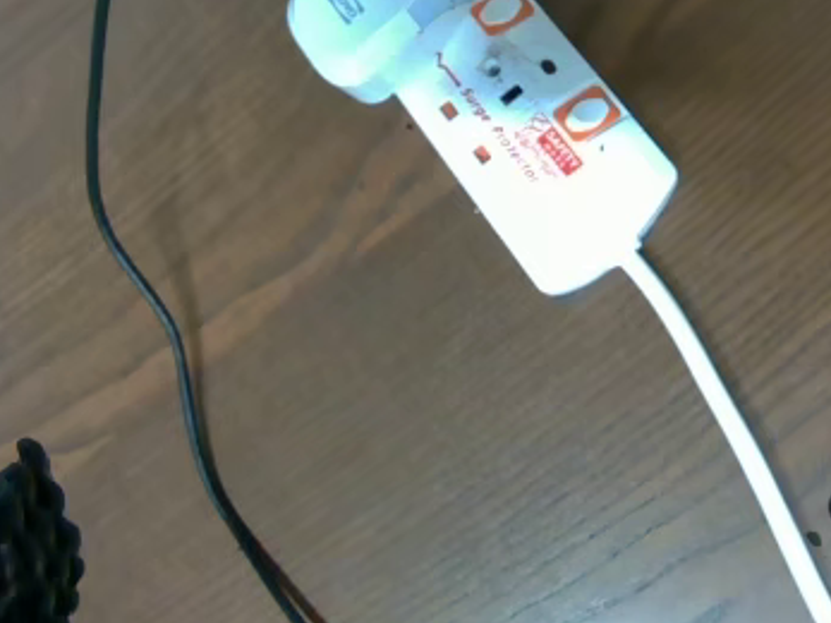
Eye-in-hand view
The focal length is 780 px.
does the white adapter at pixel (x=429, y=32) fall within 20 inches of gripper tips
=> yes
